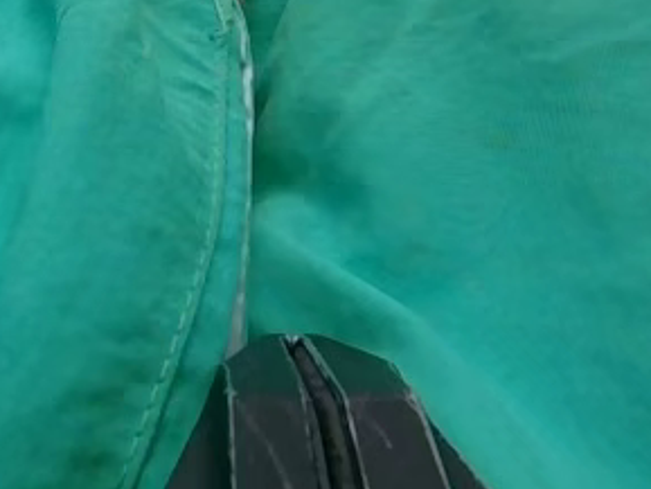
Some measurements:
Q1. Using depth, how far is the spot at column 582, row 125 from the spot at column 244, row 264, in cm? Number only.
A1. 4.5

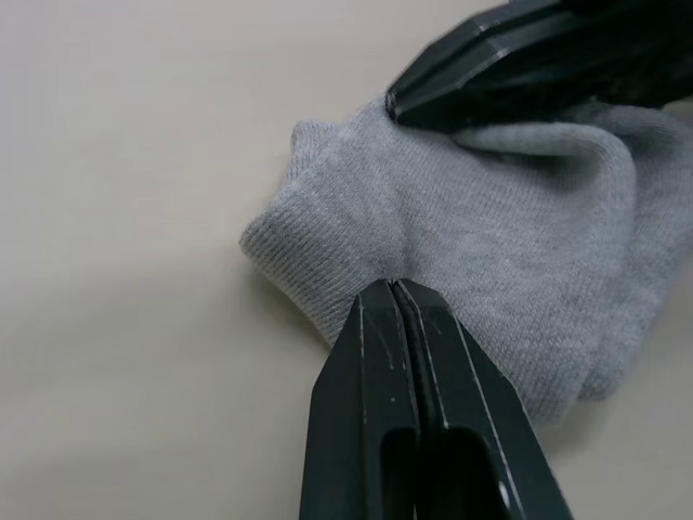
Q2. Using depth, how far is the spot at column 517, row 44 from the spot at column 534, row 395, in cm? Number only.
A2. 8.5

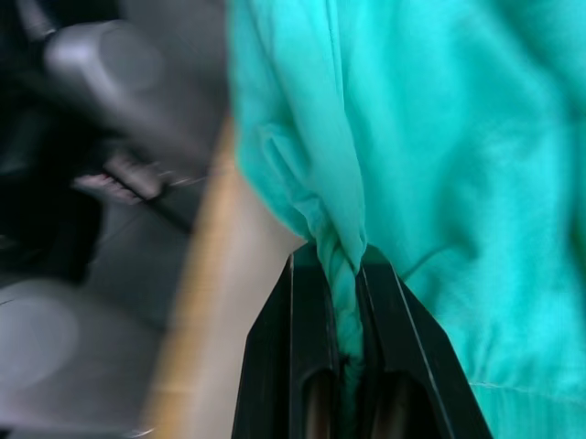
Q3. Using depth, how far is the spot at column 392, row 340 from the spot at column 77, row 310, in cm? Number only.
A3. 29.2

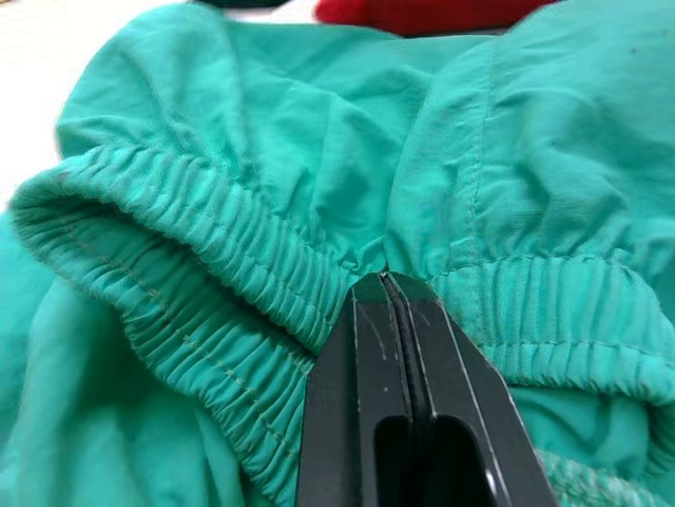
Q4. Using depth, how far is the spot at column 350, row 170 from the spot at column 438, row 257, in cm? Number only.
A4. 3.4

